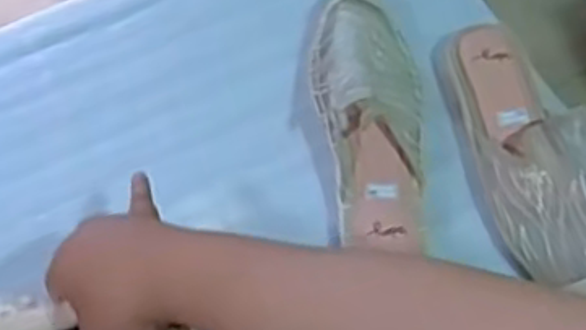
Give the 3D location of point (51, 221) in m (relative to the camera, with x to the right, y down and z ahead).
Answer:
(-0.196, 0.046, 0.754)

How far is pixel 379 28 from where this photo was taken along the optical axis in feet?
2.54

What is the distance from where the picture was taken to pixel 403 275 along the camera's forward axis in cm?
44.5

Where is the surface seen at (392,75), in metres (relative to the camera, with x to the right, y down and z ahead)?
(0.080, -0.072, 0.754)

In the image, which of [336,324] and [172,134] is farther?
[172,134]

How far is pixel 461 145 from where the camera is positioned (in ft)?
2.51

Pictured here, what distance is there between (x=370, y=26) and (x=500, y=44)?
11.1 centimetres

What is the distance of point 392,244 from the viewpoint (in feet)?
2.29

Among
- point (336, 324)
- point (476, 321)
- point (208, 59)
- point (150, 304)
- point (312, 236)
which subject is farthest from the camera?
point (208, 59)

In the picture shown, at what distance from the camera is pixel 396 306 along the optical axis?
1.444 ft

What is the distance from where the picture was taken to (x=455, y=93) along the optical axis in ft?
2.55

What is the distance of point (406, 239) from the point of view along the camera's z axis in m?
0.70

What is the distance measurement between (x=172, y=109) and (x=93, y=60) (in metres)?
0.09

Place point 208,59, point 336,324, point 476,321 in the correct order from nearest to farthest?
point 476,321
point 336,324
point 208,59

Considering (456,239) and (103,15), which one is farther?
(103,15)

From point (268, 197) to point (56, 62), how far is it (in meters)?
0.23

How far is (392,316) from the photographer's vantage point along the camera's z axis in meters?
0.44

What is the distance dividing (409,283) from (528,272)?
0.29 meters

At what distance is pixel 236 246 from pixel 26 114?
0.35m

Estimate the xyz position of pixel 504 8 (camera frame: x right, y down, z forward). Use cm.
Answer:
(42.6, -31.5, 188.2)

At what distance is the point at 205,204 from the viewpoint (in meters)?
0.76

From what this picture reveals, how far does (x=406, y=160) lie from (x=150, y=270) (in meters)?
0.26

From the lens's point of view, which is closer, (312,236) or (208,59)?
(312,236)
